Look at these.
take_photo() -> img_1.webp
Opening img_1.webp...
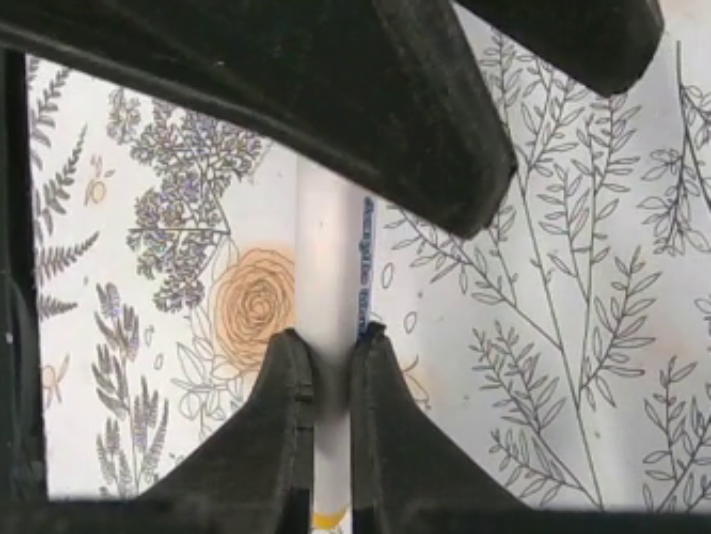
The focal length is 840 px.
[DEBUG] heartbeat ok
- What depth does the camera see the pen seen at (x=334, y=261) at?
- 12.9 centimeters.
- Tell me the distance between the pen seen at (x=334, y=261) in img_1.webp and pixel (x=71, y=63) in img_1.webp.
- 4.8 centimeters.
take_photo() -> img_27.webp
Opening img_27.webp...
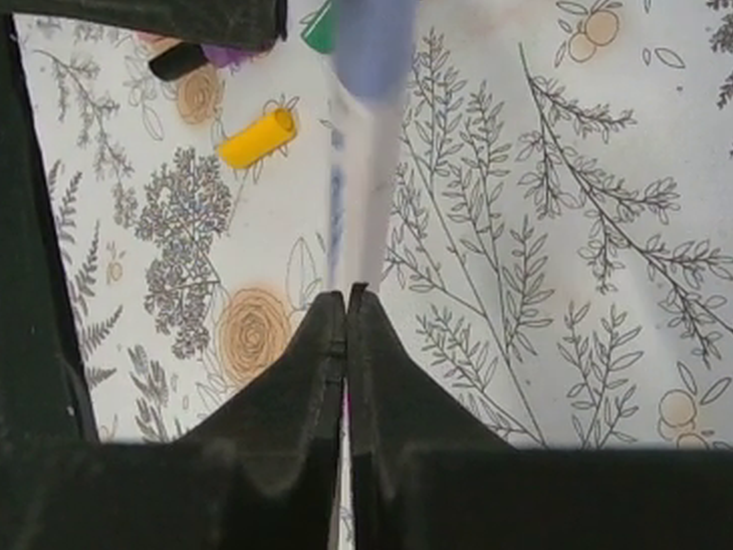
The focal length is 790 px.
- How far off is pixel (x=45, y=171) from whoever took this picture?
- 39.0 centimeters.
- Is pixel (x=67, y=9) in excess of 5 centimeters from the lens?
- Yes.
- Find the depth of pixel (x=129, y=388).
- 34.2 centimeters.
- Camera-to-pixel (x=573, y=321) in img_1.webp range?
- 21.5 centimeters.
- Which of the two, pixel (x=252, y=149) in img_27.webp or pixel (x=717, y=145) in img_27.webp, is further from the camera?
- Pixel (x=252, y=149) in img_27.webp.
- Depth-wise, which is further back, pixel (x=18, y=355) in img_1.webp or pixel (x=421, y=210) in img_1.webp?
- Pixel (x=18, y=355) in img_1.webp.
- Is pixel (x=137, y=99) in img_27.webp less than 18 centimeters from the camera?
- No.
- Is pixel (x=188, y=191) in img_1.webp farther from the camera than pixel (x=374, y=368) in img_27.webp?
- Yes.
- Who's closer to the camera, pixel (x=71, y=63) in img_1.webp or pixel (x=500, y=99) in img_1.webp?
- Pixel (x=71, y=63) in img_1.webp.
